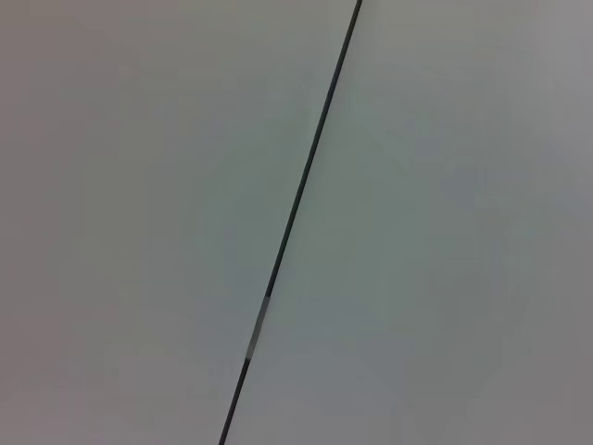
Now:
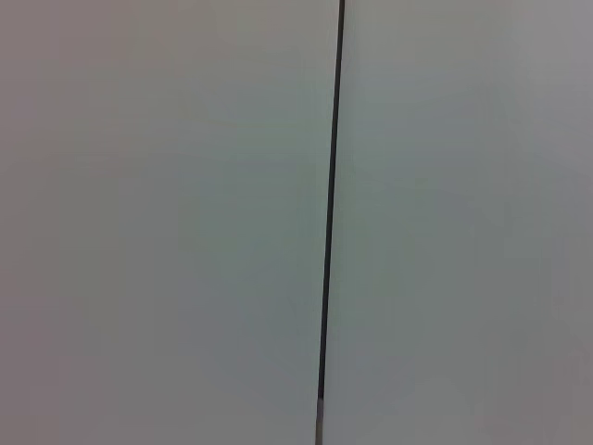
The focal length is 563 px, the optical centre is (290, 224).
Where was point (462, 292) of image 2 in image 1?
[425, 227]
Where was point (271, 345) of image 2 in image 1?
[235, 234]
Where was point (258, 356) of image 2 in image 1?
[221, 242]
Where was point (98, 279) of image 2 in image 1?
[79, 130]
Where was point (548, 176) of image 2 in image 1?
[532, 138]
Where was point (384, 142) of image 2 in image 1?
[390, 67]
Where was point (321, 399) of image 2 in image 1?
[270, 294]
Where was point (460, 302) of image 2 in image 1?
[421, 236]
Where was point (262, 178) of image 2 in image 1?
[263, 72]
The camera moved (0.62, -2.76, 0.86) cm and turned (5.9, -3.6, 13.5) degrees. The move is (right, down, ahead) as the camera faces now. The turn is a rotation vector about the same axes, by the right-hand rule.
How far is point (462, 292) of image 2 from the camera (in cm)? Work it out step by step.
Match in image 1: (425, 227)
Lens distortion: small
With the camera's turn undone = (425, 227) rotated by (-5.9, 3.6, -13.5) degrees = (467, 249)
Parallax in y = 249 - 292 = -43 px
Pixels from centre = 249 - 224 = 25 px
Depth = (focal length · move down - pixels from centre · move ahead) / parallax = (563 · (-2.76) - 25 · 0.86) / (-43) = (-1553.88 - 21.5) / (-43) = -1575.38 / (-43) = 36.6 cm
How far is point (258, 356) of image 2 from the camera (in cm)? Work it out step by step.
Match in image 1: (221, 242)
Lens distortion: small
With the camera's turn undone = (221, 242) rotated by (-5.9, 3.6, -13.5) degrees = (269, 311)
Parallax in y = 311 - 356 = -45 px
Pixels from centre = 311 - 224 = 87 px
Depth = (focal length · move down - pixels from centre · move ahead) / parallax = (563 · (-2.76) - 87 · 0.86) / (-45) = (-1553.88 - 74.82) / (-45) = -1628.7 / (-45) = 36.2 cm
